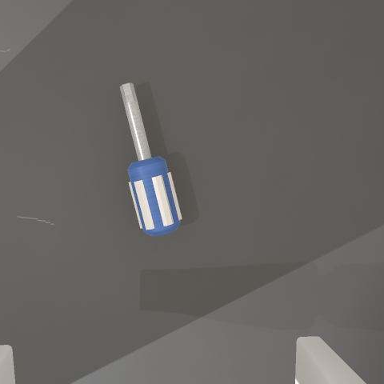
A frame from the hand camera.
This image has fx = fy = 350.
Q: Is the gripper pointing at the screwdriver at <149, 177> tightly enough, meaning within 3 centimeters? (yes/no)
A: No.
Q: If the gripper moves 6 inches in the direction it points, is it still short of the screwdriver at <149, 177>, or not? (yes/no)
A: No.
